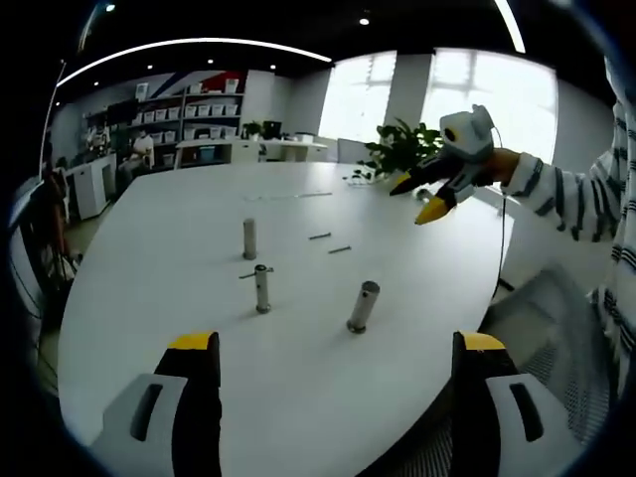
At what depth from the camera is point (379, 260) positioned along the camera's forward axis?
379mm

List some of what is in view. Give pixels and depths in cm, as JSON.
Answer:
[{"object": "metal pins", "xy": [363, 306], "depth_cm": 21.1}]

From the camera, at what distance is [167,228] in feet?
1.127

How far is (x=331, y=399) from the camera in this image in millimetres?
154

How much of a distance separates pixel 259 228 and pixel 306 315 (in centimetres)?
23.7

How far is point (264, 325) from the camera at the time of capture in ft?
0.711

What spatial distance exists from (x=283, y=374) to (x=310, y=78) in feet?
18.100

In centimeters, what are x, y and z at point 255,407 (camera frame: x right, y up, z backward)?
(-6.6, -14.3, -13.2)

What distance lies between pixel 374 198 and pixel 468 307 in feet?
1.798

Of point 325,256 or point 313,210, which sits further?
point 313,210

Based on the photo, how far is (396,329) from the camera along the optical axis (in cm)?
24.2

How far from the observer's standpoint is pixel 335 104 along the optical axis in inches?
138.29

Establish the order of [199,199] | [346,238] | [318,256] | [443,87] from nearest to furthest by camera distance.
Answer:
[318,256], [346,238], [199,199], [443,87]

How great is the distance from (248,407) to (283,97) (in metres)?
5.985

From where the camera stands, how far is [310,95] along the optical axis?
3.984 metres

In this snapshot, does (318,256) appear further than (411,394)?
Yes

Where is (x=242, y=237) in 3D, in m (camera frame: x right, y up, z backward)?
(-0.167, 0.012, -0.369)

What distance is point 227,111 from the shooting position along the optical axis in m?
3.713
